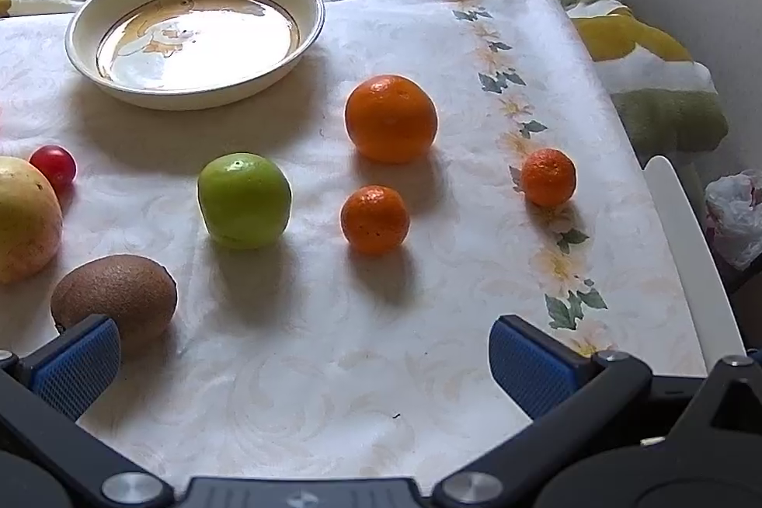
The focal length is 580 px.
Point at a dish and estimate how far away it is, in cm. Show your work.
Position in the image: (182, 33)
Endpoints: (66, 49), (323, 16)
Apparent size = √((323 - 66)² + (49 - 16)²) = 259 px
Actual size ≈ 19.4 cm
Depth = focal length · actual size / apparent size = 580 · 19.4 / 259 = 43.4 cm
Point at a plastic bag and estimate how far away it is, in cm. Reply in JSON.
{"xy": [747, 212], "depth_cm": 65.9}
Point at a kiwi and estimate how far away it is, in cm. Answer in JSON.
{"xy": [130, 289], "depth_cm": 26.2}
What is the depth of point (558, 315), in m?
0.289
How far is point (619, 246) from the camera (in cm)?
31.2
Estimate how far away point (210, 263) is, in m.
0.314
